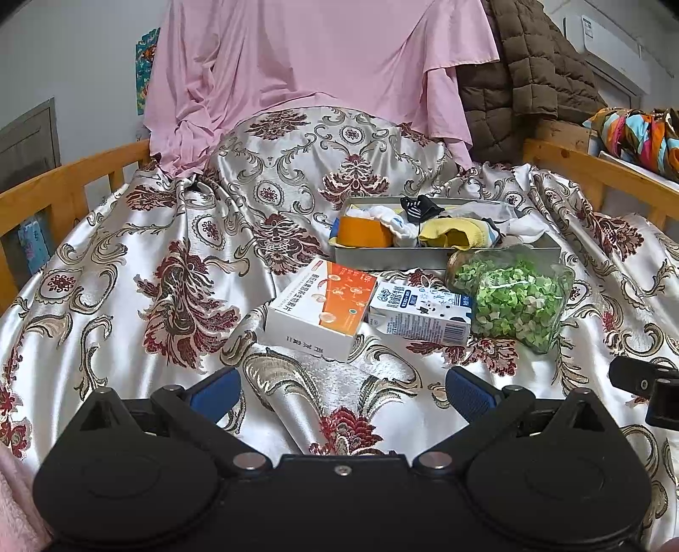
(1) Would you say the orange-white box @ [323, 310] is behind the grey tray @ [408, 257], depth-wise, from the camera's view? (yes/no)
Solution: no
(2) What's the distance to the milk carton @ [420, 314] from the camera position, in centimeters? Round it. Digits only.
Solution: 33
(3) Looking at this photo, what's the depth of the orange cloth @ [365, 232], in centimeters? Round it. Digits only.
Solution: 44
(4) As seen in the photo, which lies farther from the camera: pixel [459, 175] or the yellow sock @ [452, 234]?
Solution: pixel [459, 175]
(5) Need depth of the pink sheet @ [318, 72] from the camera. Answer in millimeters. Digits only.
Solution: 935
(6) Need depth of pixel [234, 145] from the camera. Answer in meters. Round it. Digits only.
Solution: 0.70
